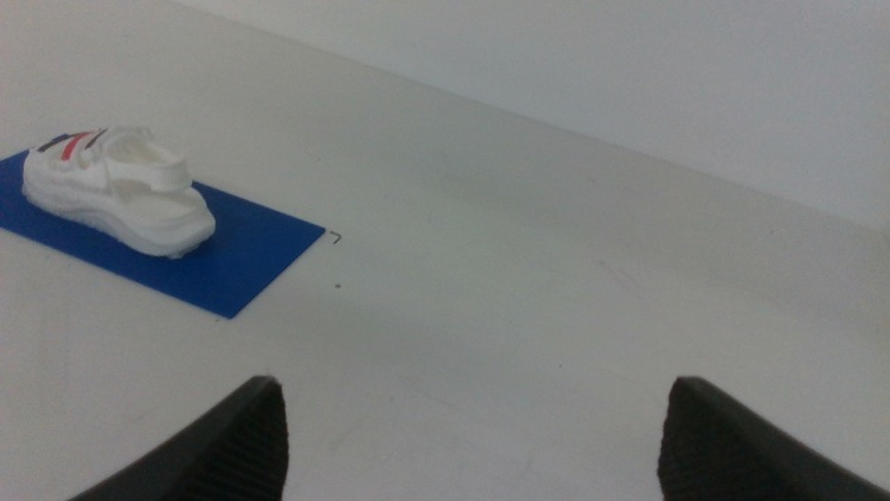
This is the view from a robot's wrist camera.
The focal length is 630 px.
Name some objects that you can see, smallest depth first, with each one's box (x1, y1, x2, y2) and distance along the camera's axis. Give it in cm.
1. white shoe: [22, 127, 216, 257]; 34.3 cm
2. blue mat: [0, 152, 325, 319]; 38.3 cm

